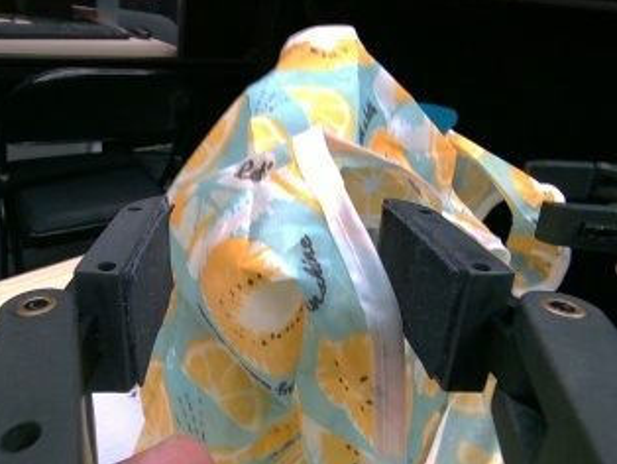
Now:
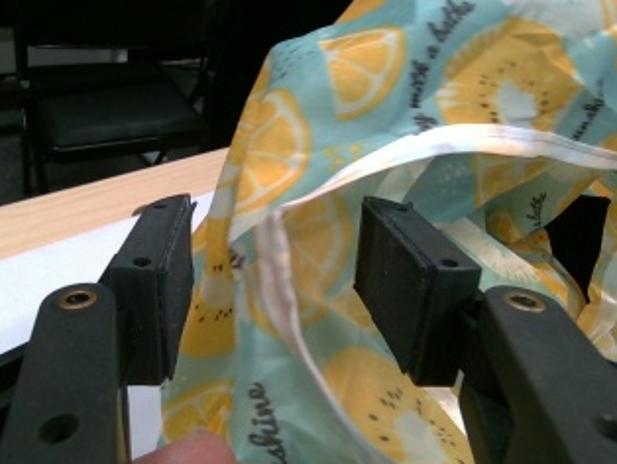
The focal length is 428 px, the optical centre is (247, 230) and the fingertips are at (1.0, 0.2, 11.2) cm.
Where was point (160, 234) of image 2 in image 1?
[86, 285]
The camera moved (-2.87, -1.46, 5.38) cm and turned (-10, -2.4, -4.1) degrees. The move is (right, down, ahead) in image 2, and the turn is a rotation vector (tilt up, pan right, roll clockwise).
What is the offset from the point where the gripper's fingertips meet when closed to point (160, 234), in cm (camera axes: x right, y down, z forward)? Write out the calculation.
In image 1: (86, 285)
Lens distortion: small
Corrected for the turn = (86, 285) rotated by (10, 2.4, 4.1) degrees = (106, 199)
Parallax in x = 106 - 160 = -54 px
Pixels from centre = 106 - 247 = -141 px
Depth = (focal length · move right - pixels from centre · move ahead) / parallax = (428 · (-2.87) - (-141) · 5.38) / (-54) = (-1228.36 - (-758.58)) / (-54) = -469.78 / (-54) = 8.7 cm
Right of the camera = (x - centre x) · depth / focal length = (160 - 247) · 8.7 / 428 = -1.8 cm
Down from the camera = (y - centre y) · depth / focal length = (234 - 230) · 8.7 / 428 = 0.1 cm
Offset = (right, down, depth) - fingertips = (-1.8, 0.1, 8.7) - (1.0, 0.2, 11.2) = (-2.8, -0.1, -2.5) cm
Is that point where the fingertips would close? maybe
